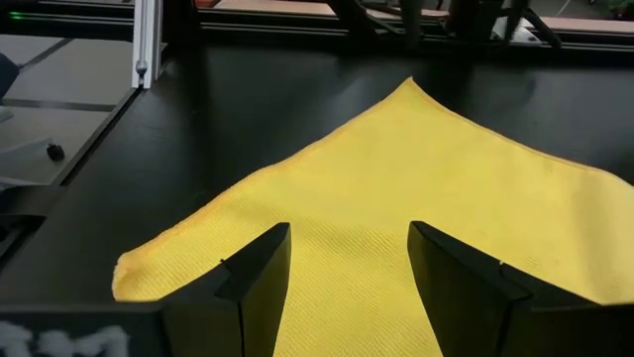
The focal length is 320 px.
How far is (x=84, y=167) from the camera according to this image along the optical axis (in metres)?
0.231

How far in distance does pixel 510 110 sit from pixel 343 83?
0.540 feet

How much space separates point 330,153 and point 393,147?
0.173 ft

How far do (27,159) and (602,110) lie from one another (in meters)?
1.904

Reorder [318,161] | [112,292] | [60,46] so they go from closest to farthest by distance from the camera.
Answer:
[112,292]
[318,161]
[60,46]

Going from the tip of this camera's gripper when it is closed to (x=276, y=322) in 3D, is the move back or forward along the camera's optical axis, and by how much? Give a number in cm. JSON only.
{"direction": "back", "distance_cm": 2.1}

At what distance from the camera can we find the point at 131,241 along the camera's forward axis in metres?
0.189

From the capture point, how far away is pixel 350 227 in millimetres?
203

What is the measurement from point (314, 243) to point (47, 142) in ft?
5.773

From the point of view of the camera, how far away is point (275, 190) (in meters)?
0.218

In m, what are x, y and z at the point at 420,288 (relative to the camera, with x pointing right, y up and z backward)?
(0.030, -0.032, -0.096)

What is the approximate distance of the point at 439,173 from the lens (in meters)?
0.241

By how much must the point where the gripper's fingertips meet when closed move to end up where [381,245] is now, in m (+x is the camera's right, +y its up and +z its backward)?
(0.027, -0.020, -0.085)

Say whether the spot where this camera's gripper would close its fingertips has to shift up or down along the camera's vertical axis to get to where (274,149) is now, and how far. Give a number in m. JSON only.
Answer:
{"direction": "up", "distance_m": 0.044}

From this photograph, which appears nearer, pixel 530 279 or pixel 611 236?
pixel 530 279

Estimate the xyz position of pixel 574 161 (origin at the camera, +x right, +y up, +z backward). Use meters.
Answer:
(0.209, 0.016, -0.260)

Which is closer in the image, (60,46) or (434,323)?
(434,323)

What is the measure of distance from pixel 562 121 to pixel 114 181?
1.259 feet

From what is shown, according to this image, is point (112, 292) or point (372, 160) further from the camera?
point (372, 160)

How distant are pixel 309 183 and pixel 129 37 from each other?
0.323 metres

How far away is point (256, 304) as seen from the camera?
0.067 m

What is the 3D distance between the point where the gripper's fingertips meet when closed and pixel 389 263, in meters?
0.088

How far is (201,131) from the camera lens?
266mm

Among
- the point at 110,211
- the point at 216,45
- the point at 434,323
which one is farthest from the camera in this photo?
the point at 216,45

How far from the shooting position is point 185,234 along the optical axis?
0.193 meters

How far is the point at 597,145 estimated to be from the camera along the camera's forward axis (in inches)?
10.88

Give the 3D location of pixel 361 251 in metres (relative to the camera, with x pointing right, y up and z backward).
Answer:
(0.025, -0.042, -0.191)
